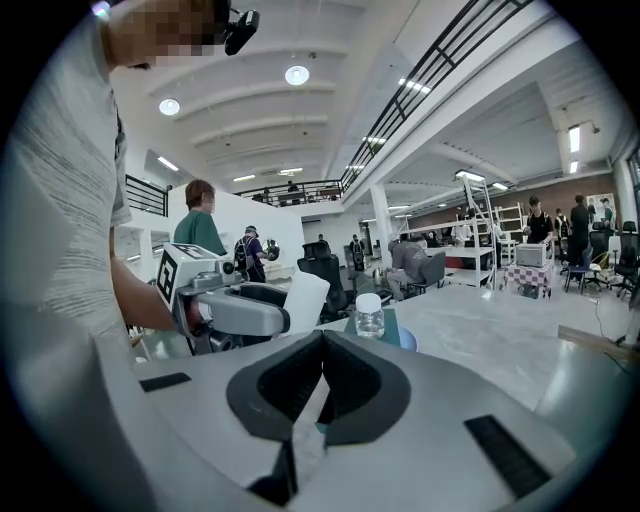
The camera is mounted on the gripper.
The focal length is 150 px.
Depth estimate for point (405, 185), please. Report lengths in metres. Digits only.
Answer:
3.665
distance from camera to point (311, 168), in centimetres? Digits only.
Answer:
607.9
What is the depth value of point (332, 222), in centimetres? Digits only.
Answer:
575.7
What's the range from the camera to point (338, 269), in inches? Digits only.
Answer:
61.8
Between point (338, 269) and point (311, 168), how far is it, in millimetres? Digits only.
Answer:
6037
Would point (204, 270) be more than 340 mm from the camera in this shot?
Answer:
No.
